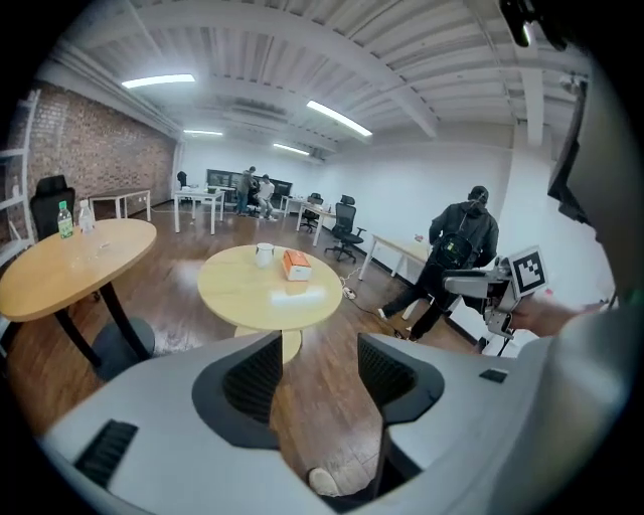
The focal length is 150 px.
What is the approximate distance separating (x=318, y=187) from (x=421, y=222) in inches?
170.70

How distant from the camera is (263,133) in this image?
429.4cm

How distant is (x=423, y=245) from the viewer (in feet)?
7.349

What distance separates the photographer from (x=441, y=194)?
197.4 centimetres

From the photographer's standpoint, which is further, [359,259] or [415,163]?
[359,259]

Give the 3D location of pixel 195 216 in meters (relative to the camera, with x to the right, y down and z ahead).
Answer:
(-3.235, -0.978, 3.198)

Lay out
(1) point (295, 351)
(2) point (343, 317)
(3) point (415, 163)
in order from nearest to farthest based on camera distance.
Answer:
(1) point (295, 351) < (2) point (343, 317) < (3) point (415, 163)

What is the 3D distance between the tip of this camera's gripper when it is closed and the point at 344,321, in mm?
1461

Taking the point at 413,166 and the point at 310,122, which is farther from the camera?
the point at 310,122

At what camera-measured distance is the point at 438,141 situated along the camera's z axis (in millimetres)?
1807

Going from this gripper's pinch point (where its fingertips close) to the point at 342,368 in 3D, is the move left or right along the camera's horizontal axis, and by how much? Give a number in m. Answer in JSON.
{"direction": "right", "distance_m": 0.145}

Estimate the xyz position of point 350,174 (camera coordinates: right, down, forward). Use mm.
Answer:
(824, -2280, 3984)

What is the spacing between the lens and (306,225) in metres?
4.671

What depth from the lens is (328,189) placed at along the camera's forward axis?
5033 millimetres

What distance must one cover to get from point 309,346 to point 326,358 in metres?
0.160

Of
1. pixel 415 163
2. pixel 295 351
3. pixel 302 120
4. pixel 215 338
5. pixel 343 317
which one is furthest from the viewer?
pixel 302 120

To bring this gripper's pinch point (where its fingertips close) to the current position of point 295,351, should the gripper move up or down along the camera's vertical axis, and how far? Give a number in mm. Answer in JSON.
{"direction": "down", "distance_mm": 477}

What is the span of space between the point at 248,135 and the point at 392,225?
5456mm

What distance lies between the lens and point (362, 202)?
3652 mm

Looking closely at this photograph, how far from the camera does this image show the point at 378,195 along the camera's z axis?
3172 mm

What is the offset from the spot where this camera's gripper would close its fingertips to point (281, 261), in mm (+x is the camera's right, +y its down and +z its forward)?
(-207, -22, 626)

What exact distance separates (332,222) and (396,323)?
3.798 meters

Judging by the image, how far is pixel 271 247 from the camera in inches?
24.26

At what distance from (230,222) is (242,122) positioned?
287.8 cm

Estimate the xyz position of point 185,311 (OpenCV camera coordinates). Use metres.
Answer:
(-1.136, 0.475, 0.977)

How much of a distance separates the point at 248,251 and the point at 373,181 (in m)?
3.444

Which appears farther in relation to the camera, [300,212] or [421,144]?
[300,212]
